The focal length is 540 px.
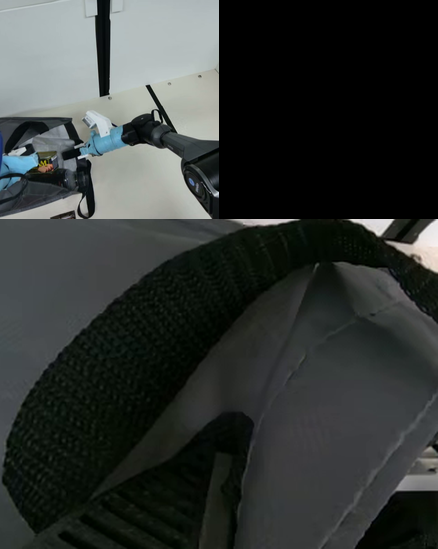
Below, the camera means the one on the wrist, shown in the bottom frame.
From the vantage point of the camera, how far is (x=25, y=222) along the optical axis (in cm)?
37.7

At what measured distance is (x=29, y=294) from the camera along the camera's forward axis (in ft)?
1.178

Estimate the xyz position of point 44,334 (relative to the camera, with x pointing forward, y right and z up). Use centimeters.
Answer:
(35.1, -10.6, 3.0)

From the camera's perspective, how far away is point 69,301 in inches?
14.36

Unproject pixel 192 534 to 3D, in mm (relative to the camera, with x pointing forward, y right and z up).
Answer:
(93, -4, -26)

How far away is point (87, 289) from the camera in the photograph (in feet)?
1.220

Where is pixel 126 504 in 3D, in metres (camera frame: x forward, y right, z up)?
(0.100, -0.017, -0.022)

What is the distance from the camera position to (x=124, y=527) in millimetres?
93

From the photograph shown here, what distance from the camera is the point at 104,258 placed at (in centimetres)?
38.4

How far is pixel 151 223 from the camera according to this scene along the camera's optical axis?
409mm

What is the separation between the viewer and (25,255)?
0.368 metres

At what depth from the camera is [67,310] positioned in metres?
0.362
